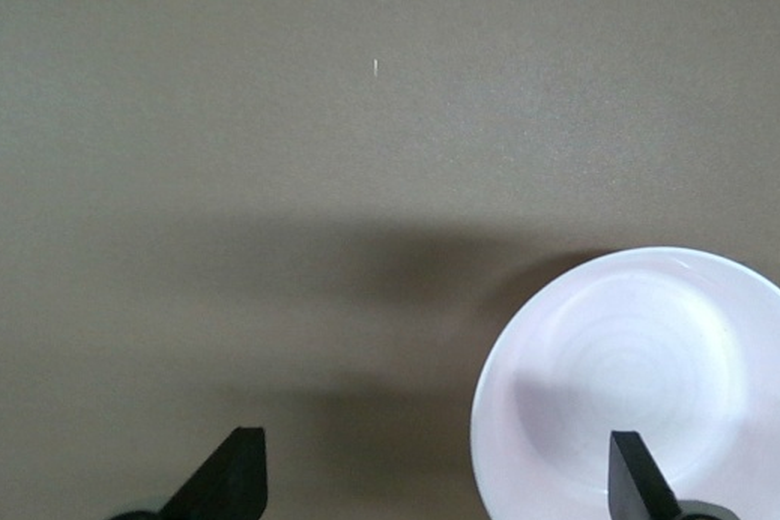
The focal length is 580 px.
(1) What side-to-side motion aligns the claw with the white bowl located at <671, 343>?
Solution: Close to 8.5 centimeters right.
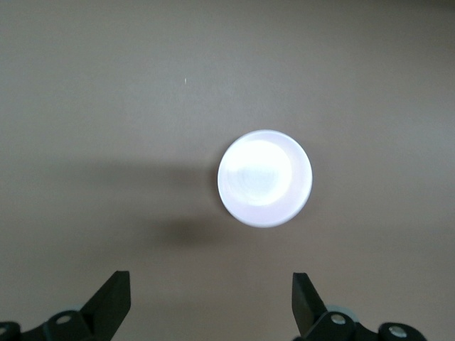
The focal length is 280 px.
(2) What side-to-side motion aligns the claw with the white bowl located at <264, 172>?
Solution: Close to 5.8 centimeters right.
